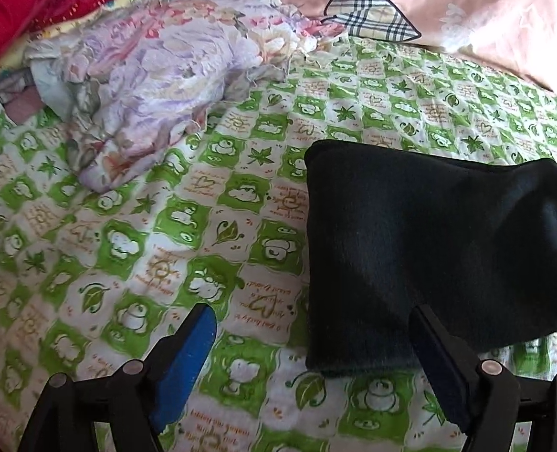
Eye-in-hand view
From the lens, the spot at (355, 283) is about 13.9 cm away.
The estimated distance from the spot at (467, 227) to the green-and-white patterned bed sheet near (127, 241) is 24.1 cm.
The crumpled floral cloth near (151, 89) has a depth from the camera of 26.2 cm.
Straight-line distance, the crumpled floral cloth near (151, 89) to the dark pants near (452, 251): 30.3 cm.
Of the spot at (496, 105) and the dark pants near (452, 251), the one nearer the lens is the dark pants near (452, 251).
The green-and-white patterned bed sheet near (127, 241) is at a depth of 20.8 cm.
